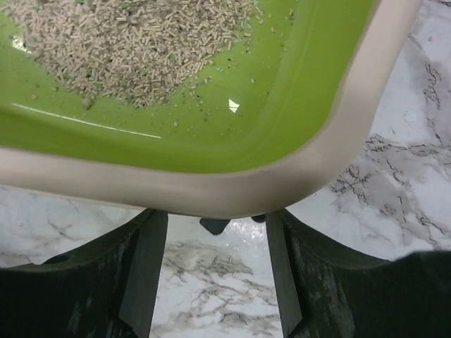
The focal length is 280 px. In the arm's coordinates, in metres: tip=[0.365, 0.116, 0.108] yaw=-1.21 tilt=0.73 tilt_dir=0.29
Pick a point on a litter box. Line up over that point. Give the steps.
Litter box: pixel (268, 132)
Going straight down, the gripper lands at: (213, 179)
Gap right in the image ≈ 0.043 m
Gap up in the image ≈ 0.039 m
Image right, in the arm's axes = (cos(yaw), sin(yaw)) = (cos(-1.21), sin(-1.21)) = (0.353, -0.936)
Image up, in the arm's axes = (-sin(yaw), cos(yaw)) = (0.936, 0.353)
Move = gap right × image right + gap up × image up = 0.043 × (0.353, -0.936) + 0.039 × (0.936, 0.353) = (0.052, -0.026) m
New position = tip + move = (0.365, 0.116) + (0.052, -0.026) = (0.417, 0.090) m
Length of the move = √(0.052² + (-0.026)²) = 0.058 m
Already lined up (within 0.02 m)? 0.058 ≥ 0.02, so no
